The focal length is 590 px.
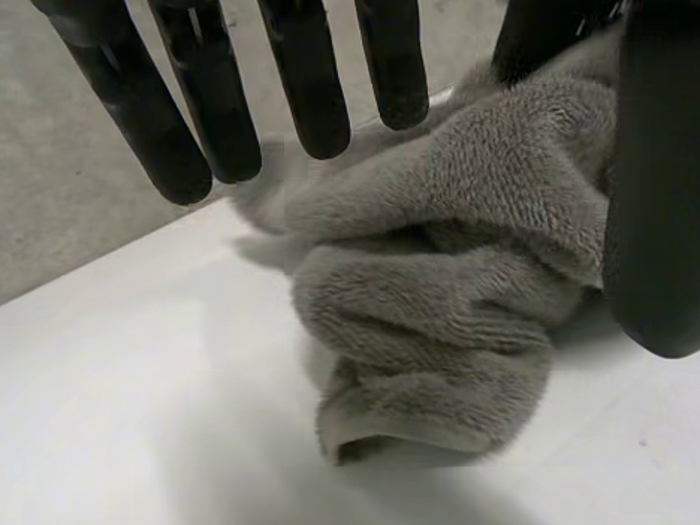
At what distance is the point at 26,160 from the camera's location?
58.1 cm

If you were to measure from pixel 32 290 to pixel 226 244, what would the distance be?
0.733 feet

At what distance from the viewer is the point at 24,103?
57.0 cm

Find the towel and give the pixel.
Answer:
[438, 310]

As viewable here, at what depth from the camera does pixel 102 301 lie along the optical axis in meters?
0.512

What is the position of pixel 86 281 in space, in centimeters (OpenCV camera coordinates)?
(-25.2, 1.8, 57.4)

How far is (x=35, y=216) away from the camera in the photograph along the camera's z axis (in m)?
0.596

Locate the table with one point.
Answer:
(81, 461)

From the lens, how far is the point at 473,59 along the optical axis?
0.803 meters

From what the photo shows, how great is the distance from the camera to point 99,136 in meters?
0.607

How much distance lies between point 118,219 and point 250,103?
7.57 inches

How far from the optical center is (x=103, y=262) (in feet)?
1.999

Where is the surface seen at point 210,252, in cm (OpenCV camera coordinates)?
(-12.4, -0.9, 53.1)

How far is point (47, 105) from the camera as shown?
579 mm

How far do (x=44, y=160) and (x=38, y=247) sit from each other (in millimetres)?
87
